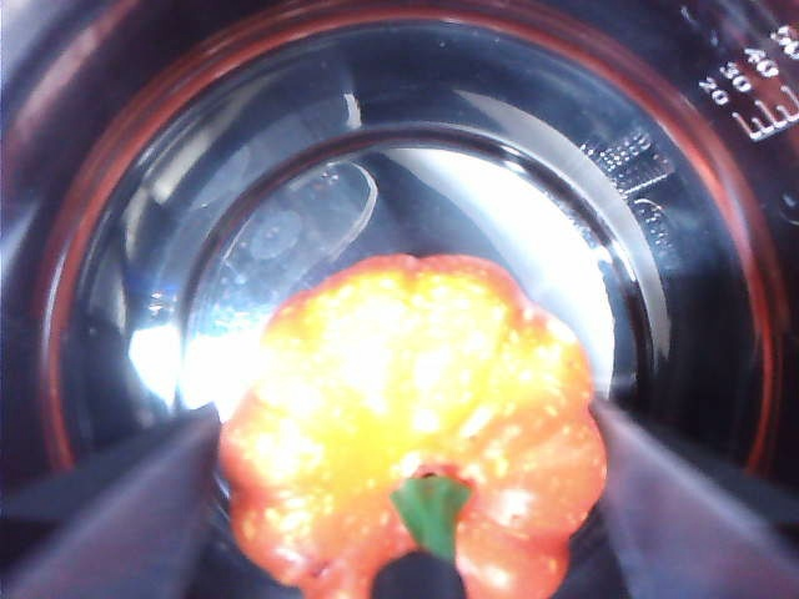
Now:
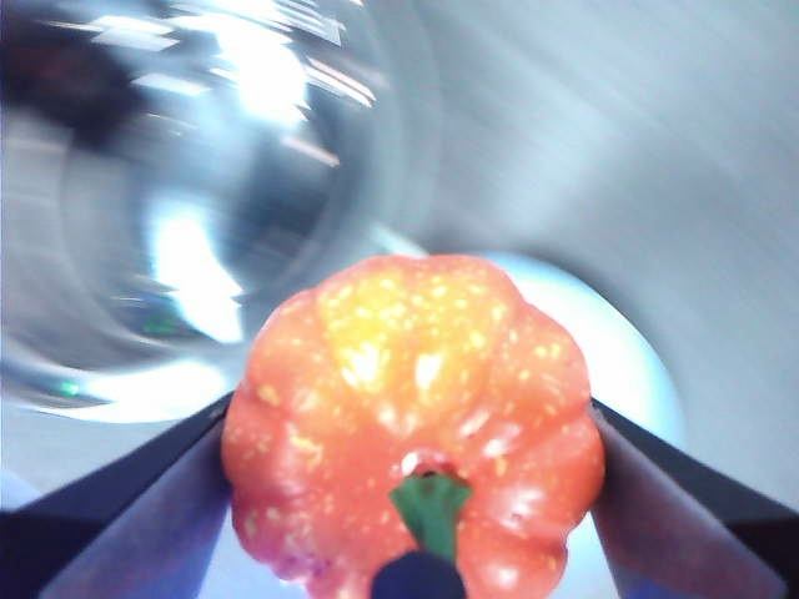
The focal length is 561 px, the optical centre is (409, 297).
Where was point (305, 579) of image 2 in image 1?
moved
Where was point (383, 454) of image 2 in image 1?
moved
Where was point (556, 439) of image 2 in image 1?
moved
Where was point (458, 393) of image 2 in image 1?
moved
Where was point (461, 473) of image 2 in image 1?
moved
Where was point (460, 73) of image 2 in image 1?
out of view
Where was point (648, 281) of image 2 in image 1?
out of view
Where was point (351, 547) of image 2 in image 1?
moved
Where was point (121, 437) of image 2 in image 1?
out of view
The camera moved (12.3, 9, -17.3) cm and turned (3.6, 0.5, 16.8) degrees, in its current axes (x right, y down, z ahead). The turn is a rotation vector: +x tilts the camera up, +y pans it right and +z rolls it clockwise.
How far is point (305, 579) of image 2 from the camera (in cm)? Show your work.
Match in image 1: it moved, so can't triangulate
Depth by eye: about 9.4 cm
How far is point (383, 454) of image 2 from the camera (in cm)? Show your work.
Match in image 1: it moved, so can't triangulate
Depth by eye: about 9.0 cm
